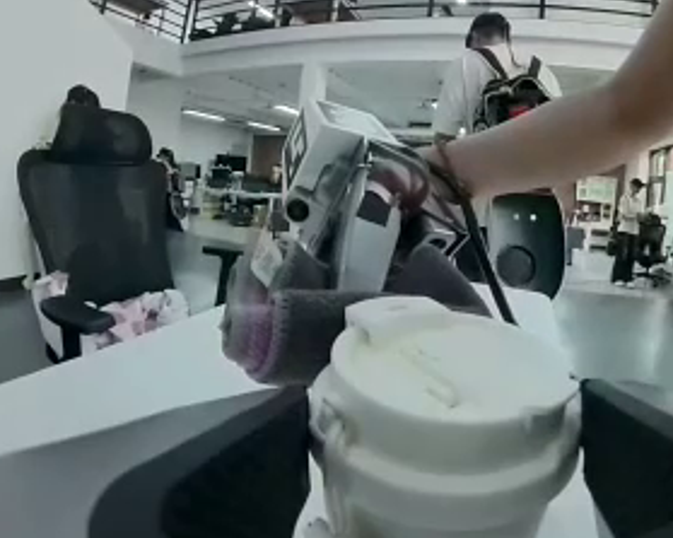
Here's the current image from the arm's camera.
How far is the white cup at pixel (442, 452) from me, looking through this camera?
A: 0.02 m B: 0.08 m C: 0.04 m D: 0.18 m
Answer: B
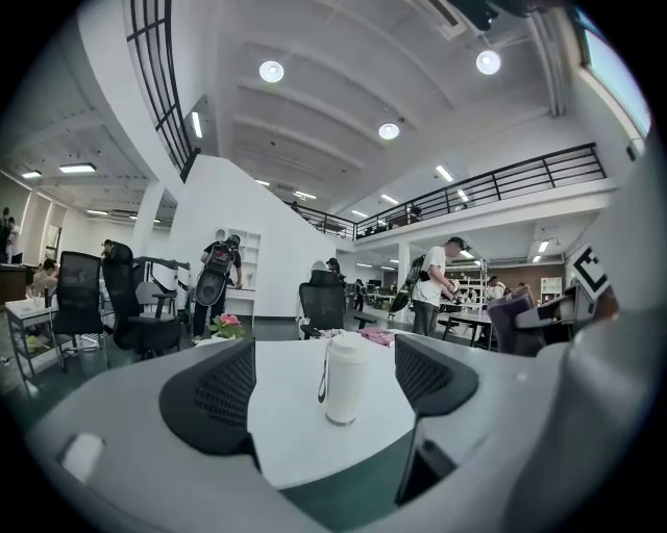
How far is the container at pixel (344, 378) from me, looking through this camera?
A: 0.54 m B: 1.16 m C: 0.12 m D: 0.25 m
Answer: D
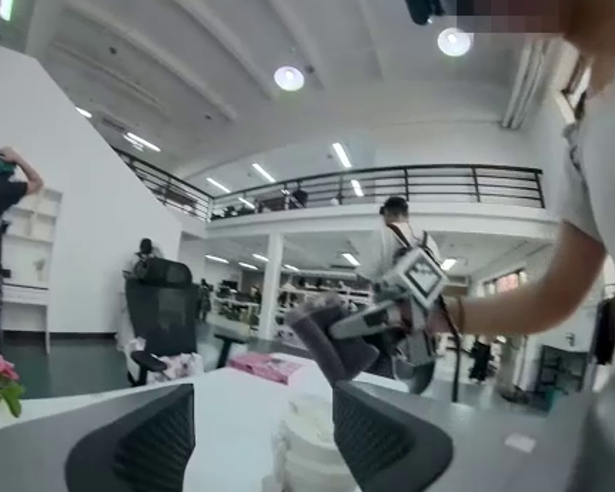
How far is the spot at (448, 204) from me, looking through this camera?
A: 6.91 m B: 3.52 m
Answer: B
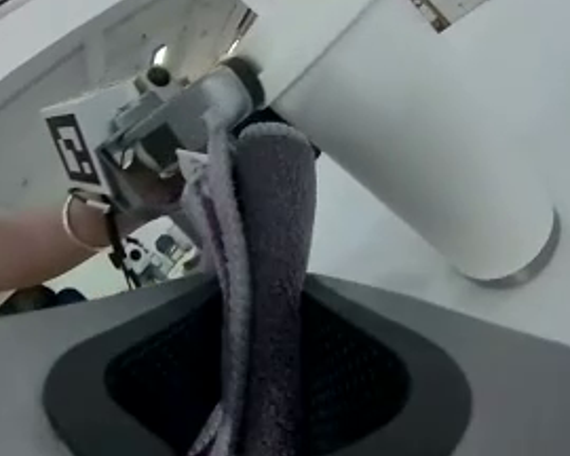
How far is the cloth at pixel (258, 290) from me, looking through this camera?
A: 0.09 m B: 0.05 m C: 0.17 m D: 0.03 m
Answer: A
